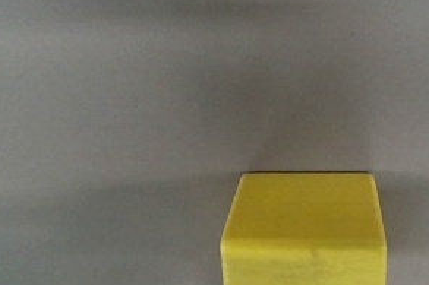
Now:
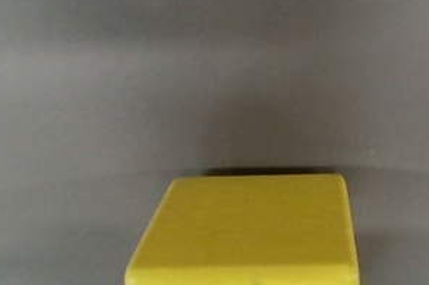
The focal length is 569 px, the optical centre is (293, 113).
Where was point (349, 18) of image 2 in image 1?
[384, 76]
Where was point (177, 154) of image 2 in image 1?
[245, 177]
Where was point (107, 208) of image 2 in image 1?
[186, 218]
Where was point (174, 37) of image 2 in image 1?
[248, 87]
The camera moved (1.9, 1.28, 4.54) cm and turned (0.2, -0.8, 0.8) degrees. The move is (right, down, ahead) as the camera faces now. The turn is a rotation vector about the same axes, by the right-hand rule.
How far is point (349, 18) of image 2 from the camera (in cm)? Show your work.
In image 1: (384, 76)
Lens distortion: small
Without the rotation = (384, 76) rotated by (-0.2, 0.8, -0.8) degrees = (392, 77)
Parallax in y = 77 - 18 = 59 px
Pixels from centre = 77 - 113 = -36 px
Depth = (focal length * move down - pixels from centre * move ahead) / parallax = (569 * 1.28 - (-36) * 4.54) / 59 = (728.32 - (-163.44)) / 59 = 891.76 / 59 = 15.1 cm
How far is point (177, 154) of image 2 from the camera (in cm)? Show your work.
In image 1: (245, 177)
Lens distortion: small
Without the rotation = (245, 177) rotated by (-0.2, 0.8, -0.8) degrees = (254, 180)
Parallax in x = 254 - 177 = 77 px
Pixels from centre = 254 - 293 = -39 px
Depth = (focal length * move right - pixels from centre * move ahead) / parallax = (569 * 1.9 - (-39) * 4.54) / 77 = (1081.1 - (-177.06)) / 77 = 1258.16 / 77 = 16.3 cm
